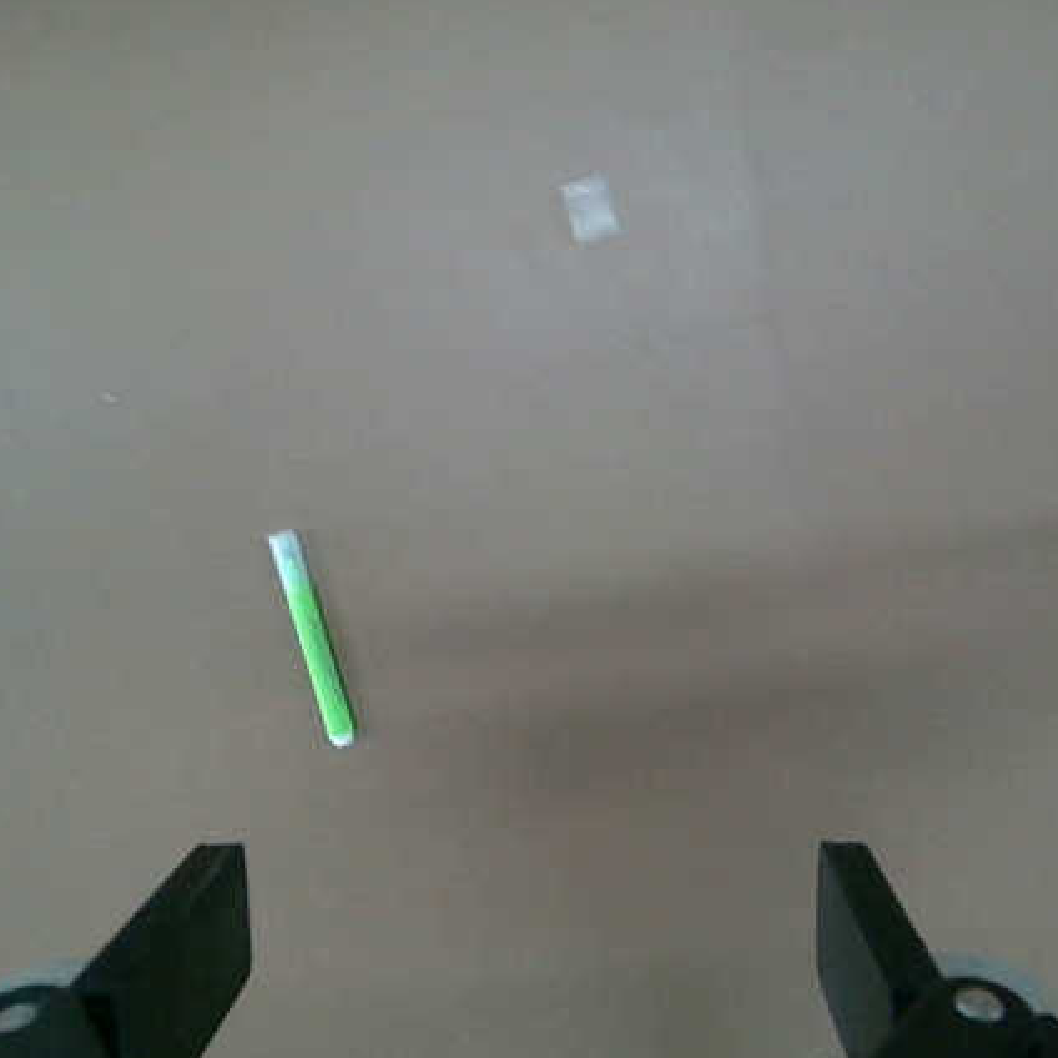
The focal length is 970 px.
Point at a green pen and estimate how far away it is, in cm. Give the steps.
Pixel: (313, 640)
Edge pixels: (282, 531), (346, 746)
Apparent size = √((346 − 282)² + (746 − 531)²) = 224 px
Real size ≈ 13.5 cm
Depth = focal length × real size / apparent size = 970 × 13.5 / 224 = 58.5 cm
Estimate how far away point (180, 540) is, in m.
0.577
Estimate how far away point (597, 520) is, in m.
0.562
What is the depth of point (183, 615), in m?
0.583
